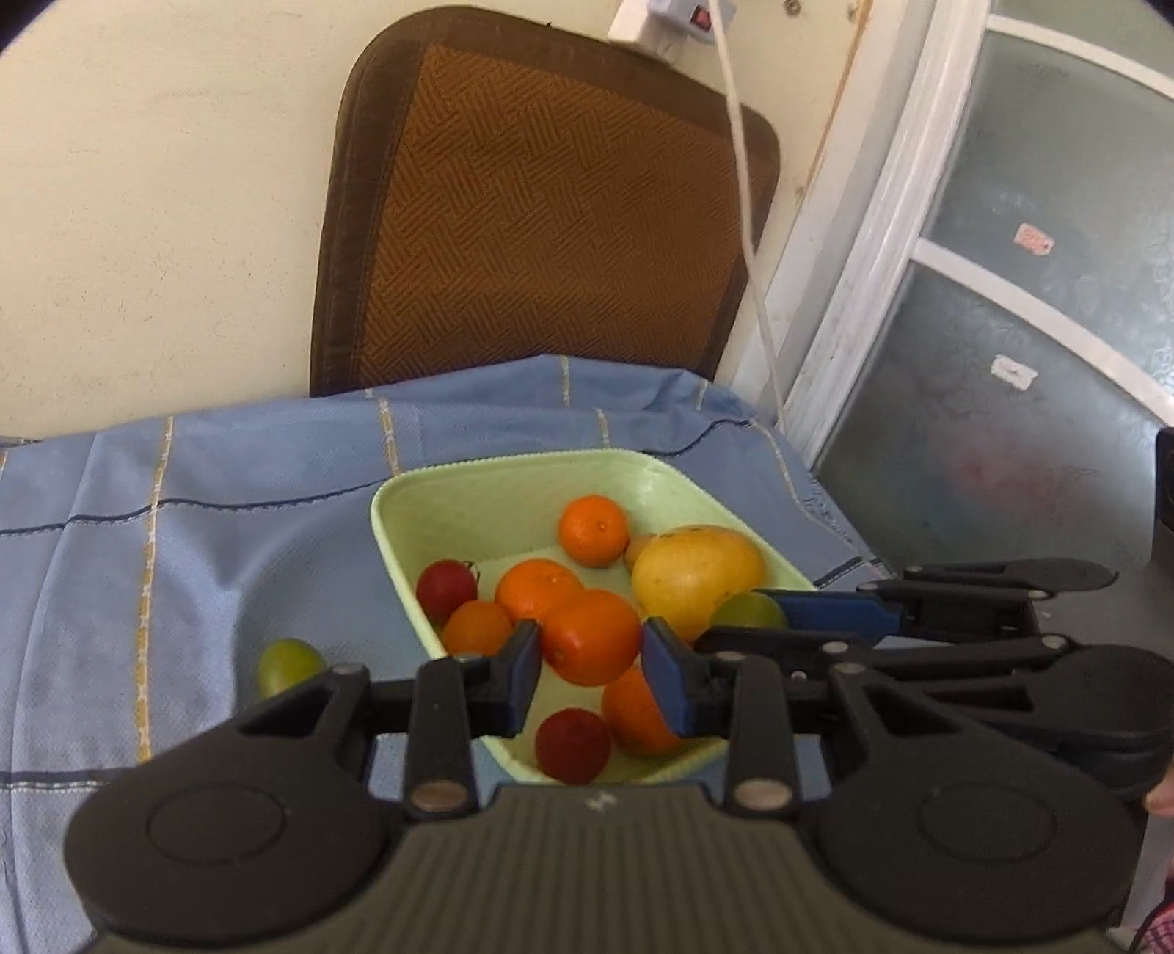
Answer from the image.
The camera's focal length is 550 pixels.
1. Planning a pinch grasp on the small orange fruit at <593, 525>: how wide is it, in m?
0.038 metres
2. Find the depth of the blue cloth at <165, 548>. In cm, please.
21.4 centimetres
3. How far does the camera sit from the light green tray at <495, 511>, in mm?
275 millimetres
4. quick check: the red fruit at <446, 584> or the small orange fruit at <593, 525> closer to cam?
The red fruit
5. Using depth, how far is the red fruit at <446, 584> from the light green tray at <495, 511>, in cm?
6.2 centimetres
